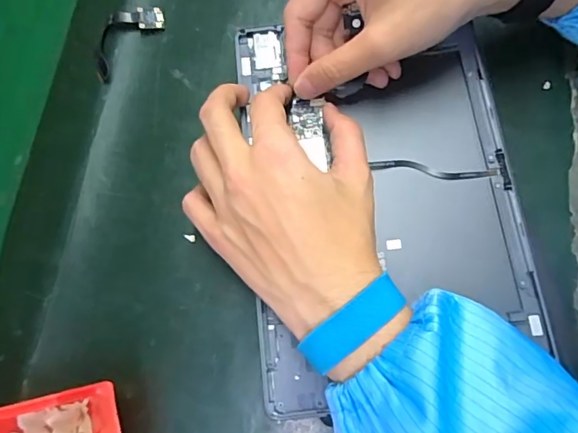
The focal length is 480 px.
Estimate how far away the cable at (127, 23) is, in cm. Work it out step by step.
Endpoints: (97, 71), (161, 10)
Actual size ≈ 6.9 cm
Size in pixels = √((161 - 97)² + (71 - 10)²) = 88 px
Depth = focal length × actual size / size in pixels = 480 × 6.9 / 88 = 37.6 cm
